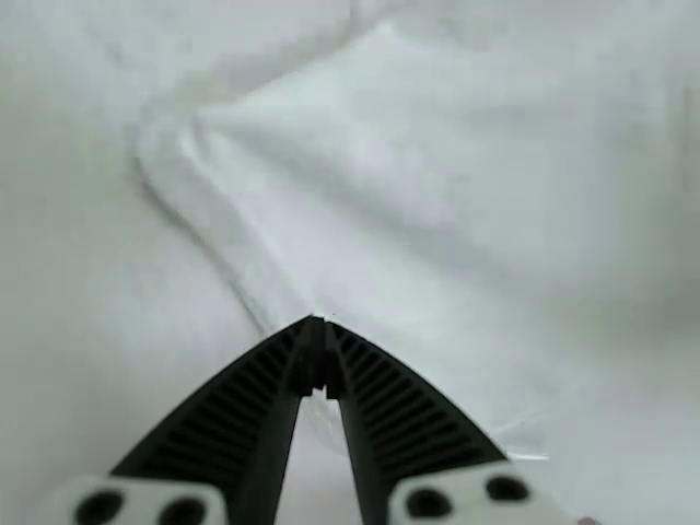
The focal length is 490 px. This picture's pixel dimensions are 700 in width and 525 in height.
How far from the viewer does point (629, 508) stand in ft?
0.685

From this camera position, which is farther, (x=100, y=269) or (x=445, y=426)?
(x=100, y=269)

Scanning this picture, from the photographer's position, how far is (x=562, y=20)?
0.142m

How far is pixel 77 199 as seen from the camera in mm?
162

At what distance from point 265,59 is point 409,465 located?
11.9cm

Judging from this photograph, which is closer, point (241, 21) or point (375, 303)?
point (241, 21)

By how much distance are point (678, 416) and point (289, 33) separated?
0.647 feet

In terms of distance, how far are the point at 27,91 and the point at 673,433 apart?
0.258m

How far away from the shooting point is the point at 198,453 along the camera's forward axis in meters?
0.085

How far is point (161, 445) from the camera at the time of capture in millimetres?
86

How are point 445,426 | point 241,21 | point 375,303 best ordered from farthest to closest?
point 375,303
point 241,21
point 445,426

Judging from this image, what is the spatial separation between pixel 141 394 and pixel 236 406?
0.370 ft

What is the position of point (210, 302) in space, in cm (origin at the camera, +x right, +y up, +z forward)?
(-4.9, -1.4, 17.5)

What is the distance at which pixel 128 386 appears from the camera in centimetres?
18.9

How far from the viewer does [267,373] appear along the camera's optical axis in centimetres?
10.8

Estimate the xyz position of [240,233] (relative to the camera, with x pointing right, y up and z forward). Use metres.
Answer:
(-0.037, 0.010, 0.166)

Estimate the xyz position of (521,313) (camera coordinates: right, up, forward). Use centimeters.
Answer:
(6.1, -1.8, 17.5)

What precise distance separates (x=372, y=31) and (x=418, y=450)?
115mm

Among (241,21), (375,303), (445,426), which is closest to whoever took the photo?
(445,426)

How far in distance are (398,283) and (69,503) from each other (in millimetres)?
119

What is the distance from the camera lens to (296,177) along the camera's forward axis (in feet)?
0.521

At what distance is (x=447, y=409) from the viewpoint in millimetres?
95
